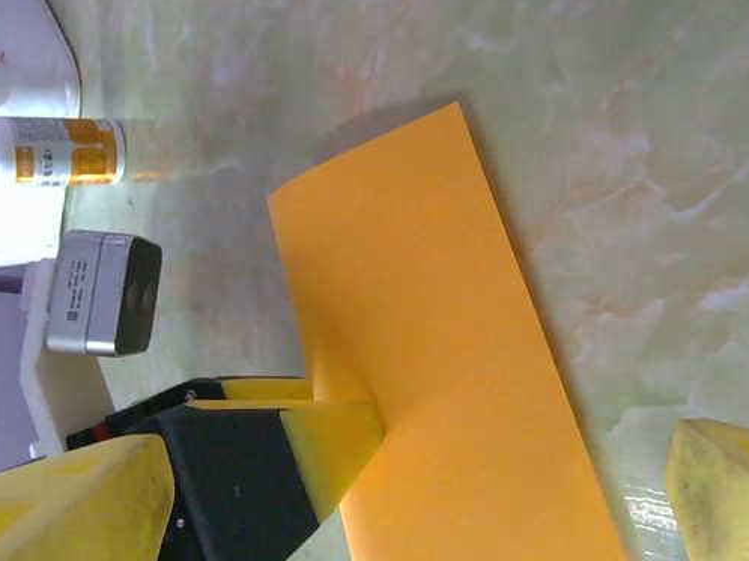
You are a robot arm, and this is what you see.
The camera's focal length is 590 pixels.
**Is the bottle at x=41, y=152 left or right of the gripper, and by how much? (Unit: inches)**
10.0 in left

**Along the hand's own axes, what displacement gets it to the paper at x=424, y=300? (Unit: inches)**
0.2 in right, then 1.5 in down, then 4.3 in forward

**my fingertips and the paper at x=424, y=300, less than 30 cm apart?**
yes

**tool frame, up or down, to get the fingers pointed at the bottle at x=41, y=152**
down

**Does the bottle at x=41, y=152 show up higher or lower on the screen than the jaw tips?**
higher

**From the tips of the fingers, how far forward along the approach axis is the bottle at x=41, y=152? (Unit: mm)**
approx. 318 mm

